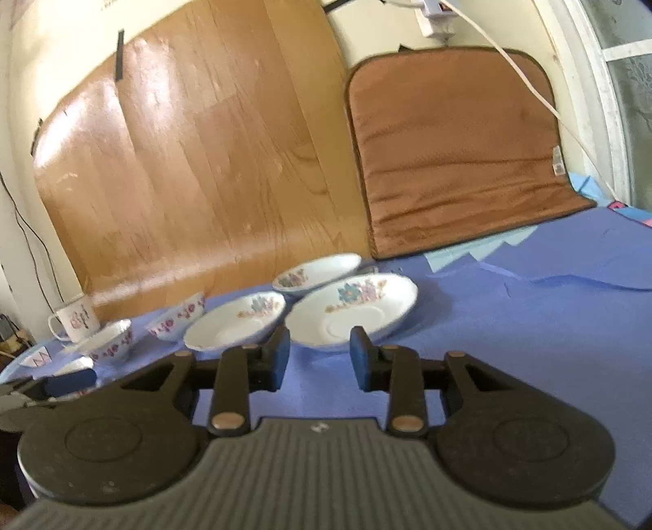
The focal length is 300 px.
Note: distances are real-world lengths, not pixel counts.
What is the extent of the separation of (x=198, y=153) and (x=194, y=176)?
0.04 metres

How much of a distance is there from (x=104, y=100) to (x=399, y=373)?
0.71 m

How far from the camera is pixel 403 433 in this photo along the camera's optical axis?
0.05 metres

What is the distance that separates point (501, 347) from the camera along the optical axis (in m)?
0.17

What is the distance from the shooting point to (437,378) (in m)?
0.08

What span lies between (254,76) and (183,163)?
0.20m

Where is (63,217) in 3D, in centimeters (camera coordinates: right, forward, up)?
(-63.6, 55.9, 10.8)

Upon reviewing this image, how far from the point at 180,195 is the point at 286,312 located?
0.33 meters

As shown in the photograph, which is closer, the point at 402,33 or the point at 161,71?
the point at 402,33

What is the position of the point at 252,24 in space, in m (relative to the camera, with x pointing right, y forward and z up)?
(-0.107, 0.387, 0.399)

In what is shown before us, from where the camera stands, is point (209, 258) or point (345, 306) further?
point (209, 258)

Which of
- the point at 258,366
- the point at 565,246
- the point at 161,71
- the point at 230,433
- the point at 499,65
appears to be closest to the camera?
the point at 230,433

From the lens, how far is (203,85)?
0.44 meters

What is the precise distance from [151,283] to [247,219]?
27.1cm

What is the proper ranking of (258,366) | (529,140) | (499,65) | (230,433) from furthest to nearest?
(529,140) → (499,65) → (258,366) → (230,433)

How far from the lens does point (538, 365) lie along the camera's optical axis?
0.14m

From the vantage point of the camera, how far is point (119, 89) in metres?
0.45

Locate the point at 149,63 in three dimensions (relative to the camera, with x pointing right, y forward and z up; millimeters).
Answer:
(-323, 426, 381)

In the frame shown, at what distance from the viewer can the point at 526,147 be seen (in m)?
0.39

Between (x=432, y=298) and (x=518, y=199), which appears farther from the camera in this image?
(x=518, y=199)

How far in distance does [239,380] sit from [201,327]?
28.6 centimetres

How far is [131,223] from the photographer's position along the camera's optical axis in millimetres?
551

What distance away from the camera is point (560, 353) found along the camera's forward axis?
13.6 centimetres
